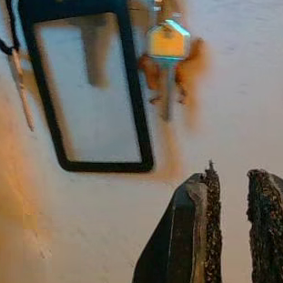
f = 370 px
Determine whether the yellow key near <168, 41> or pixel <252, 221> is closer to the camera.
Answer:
pixel <252, 221>
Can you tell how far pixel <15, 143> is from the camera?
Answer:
0.238 m
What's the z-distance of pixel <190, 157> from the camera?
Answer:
0.210 m
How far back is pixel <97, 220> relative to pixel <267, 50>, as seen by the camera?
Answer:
0.067 m
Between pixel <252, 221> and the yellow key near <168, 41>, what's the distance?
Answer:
0.113 m
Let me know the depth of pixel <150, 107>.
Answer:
0.205 m
